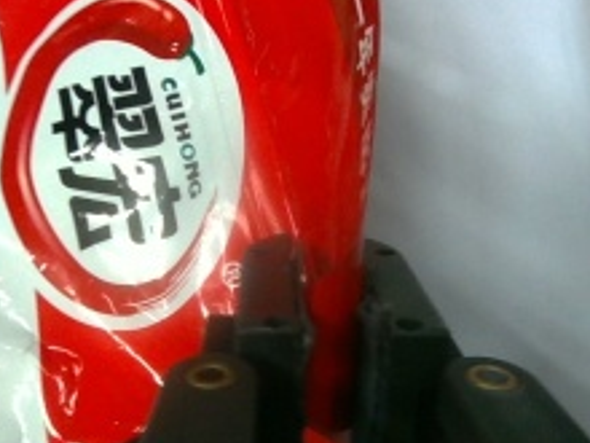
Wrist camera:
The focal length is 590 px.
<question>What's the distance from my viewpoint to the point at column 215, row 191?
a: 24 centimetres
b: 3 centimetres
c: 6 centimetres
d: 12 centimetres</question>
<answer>d: 12 centimetres</answer>
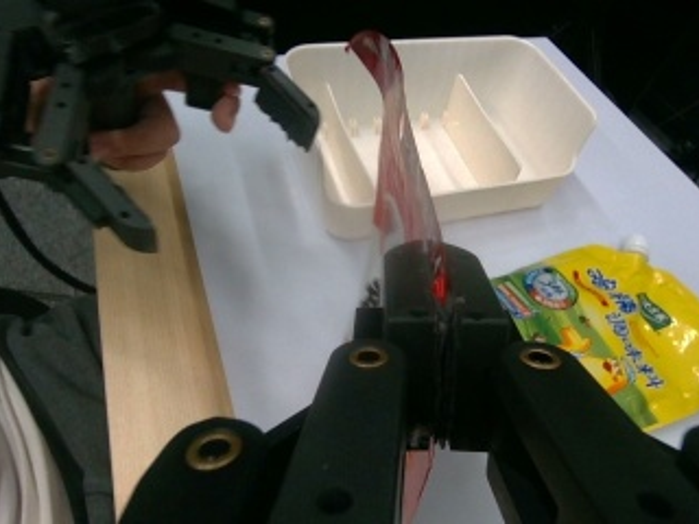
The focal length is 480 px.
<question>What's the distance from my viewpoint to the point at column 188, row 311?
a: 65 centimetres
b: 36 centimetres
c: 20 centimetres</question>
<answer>b: 36 centimetres</answer>
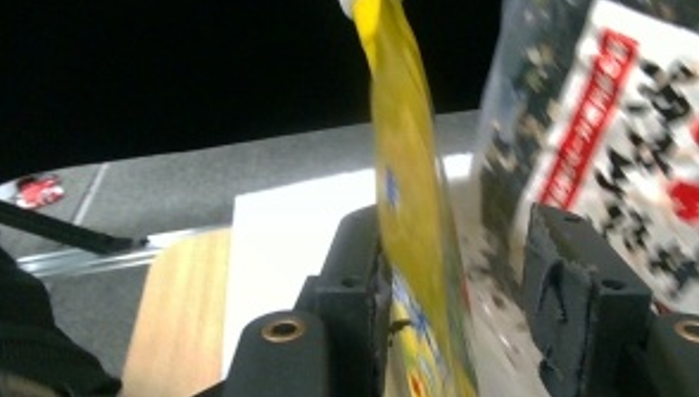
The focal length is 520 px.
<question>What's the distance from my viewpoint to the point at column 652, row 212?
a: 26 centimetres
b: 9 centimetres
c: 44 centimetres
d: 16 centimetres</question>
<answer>d: 16 centimetres</answer>
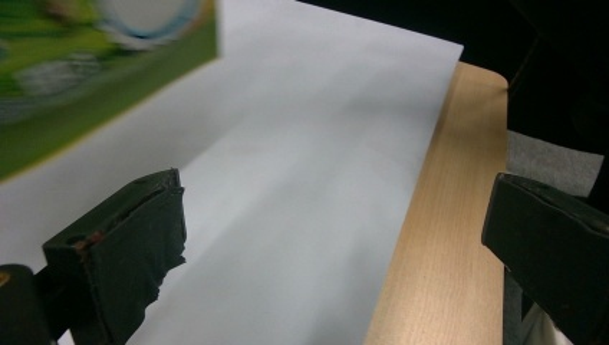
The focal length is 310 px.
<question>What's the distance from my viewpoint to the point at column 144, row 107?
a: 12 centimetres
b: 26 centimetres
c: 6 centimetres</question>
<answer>b: 26 centimetres</answer>
